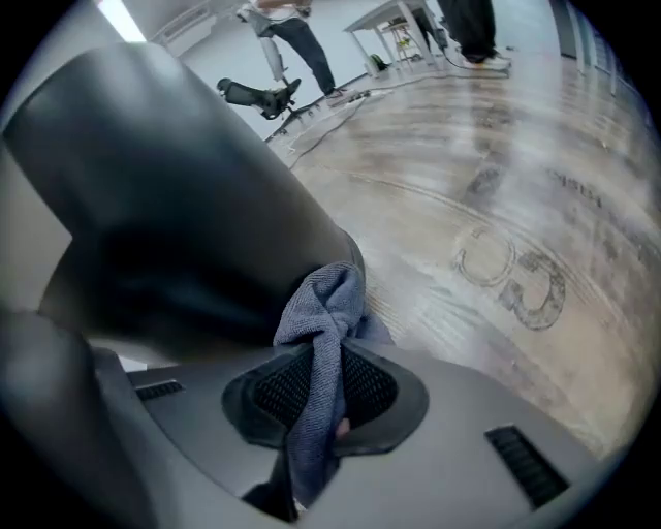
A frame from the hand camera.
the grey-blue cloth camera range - 10.3 cm
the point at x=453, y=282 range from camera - 11.2 cm
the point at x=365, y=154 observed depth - 29.3 cm
